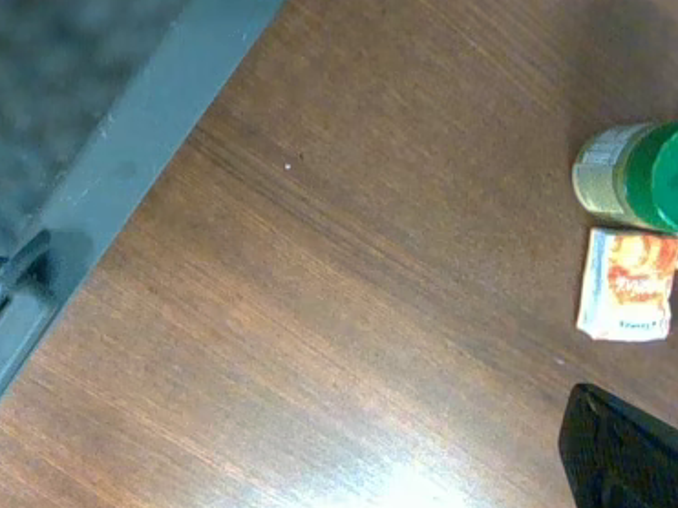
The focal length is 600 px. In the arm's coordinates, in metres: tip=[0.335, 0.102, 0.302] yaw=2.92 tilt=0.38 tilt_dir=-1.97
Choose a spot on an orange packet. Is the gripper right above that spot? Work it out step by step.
Orange packet: at (631, 262)
Where the gripper would land: (241, 224)
Offset right in the image ≈ 0.264 m
Offset up in the image ≈ -0.024 m
Image right, in the arm's axes = (cos(yaw), sin(yaw)) = (cos(2.92), sin(2.92)) = (-0.976, 0.220)
Image up, in the arm's axes = (-sin(yaw), cos(yaw)) = (-0.220, -0.976)
Move = offset right × image right + offset up × image up = 0.264 × (-0.976, 0.220) + (-0.024) × (-0.220, -0.976) = (-0.252, 0.082) m
Target = tip + move = (0.335, 0.102) + (-0.252, 0.082) = (0.083, 0.184) m
Distance to move = √((-0.252)² + 0.082²) = 0.265 m
Lined up (within 0.02 m)? 0.265 ≥ 0.02, so no
